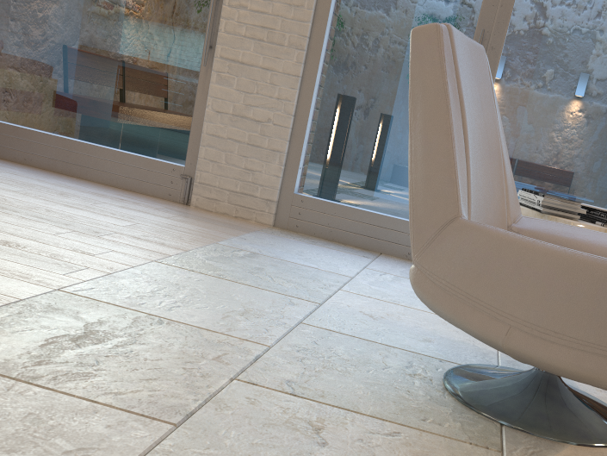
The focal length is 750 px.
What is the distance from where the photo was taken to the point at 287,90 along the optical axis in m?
4.57

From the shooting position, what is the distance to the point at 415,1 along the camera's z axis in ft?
14.6

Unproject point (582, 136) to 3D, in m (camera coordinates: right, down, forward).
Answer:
(1.58, -0.52, 4.29)

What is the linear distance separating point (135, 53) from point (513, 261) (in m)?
3.64

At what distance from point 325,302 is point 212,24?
7.55ft

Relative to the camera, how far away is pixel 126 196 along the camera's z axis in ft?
15.1

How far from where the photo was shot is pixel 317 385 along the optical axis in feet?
6.45

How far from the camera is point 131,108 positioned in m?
4.92

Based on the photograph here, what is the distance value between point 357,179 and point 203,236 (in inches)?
46.6

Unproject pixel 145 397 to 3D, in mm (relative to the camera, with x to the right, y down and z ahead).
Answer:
(-352, 378, 1665)

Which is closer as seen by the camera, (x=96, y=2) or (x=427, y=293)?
(x=427, y=293)

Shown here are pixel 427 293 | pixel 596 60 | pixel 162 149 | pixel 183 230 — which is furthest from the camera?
pixel 162 149

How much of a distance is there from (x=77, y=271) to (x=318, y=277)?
1.15 metres

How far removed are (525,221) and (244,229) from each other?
2.14m

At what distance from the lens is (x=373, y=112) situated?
4.56 metres

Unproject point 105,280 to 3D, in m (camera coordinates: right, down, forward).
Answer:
(-0.67, 0.18, 2.60)

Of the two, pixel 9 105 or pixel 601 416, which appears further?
pixel 9 105

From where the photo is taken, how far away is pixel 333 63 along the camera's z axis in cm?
459

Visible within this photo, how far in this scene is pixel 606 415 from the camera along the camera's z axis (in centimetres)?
210

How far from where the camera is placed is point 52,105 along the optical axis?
16.6ft

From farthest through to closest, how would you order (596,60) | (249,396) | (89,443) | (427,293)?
(596,60)
(427,293)
(249,396)
(89,443)

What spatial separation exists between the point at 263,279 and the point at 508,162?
1144 millimetres

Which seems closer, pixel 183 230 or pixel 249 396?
pixel 249 396
